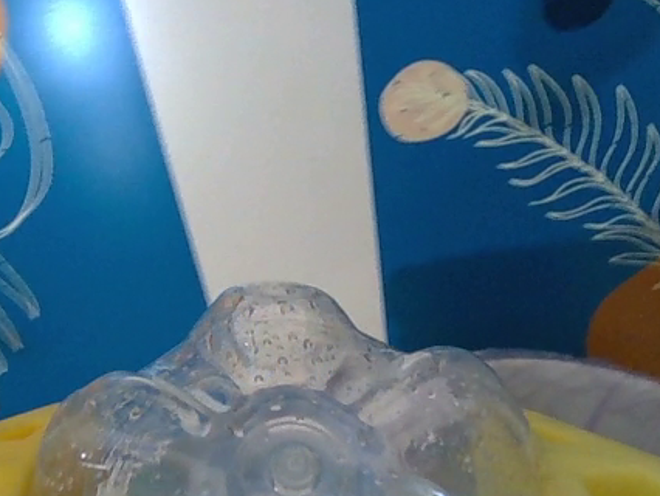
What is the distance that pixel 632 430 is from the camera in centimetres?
35.9

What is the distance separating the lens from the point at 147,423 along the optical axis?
7.5 centimetres

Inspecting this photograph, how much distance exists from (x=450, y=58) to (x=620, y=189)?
0.14 meters

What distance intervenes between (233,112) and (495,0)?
155 mm

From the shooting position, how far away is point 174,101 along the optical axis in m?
0.35

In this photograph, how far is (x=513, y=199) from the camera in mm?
393

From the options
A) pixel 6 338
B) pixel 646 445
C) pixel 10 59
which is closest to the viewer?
pixel 10 59

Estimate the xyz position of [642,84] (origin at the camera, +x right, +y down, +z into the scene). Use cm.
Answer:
(17.5, -9.2, 35.2)

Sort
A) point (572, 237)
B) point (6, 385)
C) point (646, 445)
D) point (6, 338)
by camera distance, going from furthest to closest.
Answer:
1. point (6, 385)
2. point (6, 338)
3. point (572, 237)
4. point (646, 445)

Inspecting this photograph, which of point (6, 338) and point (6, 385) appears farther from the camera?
point (6, 385)

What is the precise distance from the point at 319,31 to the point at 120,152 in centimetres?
14.2

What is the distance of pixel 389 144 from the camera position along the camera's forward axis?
36.8cm

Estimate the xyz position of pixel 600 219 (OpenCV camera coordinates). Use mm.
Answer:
(172, -19, 404)

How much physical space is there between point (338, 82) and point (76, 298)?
0.24 metres

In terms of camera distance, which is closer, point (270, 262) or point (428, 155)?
point (428, 155)

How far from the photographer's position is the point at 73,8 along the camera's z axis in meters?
0.31

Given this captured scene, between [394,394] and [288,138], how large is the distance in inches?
11.87

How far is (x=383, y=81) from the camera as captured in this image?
0.34 meters

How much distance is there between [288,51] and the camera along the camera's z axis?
333 mm

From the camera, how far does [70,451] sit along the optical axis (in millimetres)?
73

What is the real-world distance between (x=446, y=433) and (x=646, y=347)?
45.7 cm

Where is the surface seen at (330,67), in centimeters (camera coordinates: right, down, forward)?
(0.0, -10.2, 34.0)

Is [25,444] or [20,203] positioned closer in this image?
[25,444]
